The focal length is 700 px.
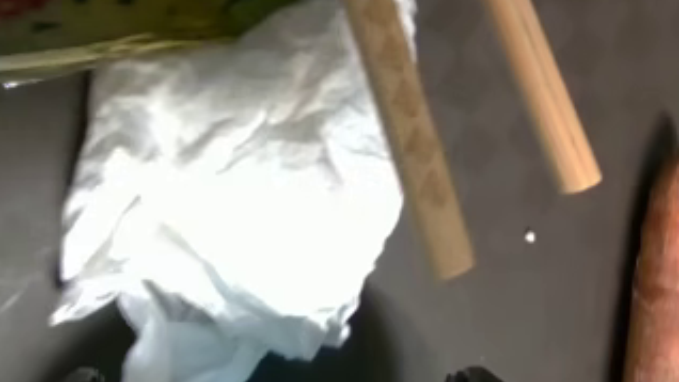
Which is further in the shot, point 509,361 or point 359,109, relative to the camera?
point 509,361

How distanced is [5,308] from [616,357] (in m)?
0.176

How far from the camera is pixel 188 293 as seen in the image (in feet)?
0.506

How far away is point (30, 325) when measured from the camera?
0.159m

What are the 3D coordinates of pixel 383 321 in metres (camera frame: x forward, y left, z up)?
(0.191, -0.011, -0.035)

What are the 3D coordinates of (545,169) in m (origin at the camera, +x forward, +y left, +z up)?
(0.196, -0.056, 0.006)

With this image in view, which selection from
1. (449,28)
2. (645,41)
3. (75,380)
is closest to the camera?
(75,380)

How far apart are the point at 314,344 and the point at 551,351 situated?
0.084m

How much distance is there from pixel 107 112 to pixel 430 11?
8.3 cm

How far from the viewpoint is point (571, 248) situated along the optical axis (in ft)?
0.674

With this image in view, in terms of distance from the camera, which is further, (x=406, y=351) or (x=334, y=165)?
(x=406, y=351)

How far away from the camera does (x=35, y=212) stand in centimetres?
15.3

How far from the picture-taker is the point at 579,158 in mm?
111

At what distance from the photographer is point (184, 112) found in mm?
135

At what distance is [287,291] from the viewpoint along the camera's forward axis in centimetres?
15.6

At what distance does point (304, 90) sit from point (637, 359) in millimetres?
136

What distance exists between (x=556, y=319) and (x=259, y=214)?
10.8 centimetres

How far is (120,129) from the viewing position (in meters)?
0.136

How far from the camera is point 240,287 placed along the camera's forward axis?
156 millimetres

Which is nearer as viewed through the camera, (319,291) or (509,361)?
(319,291)

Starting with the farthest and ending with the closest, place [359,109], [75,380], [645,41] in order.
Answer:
[645,41]
[359,109]
[75,380]

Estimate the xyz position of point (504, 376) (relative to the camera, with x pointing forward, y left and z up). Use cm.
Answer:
(21.0, -4.8, -5.4)
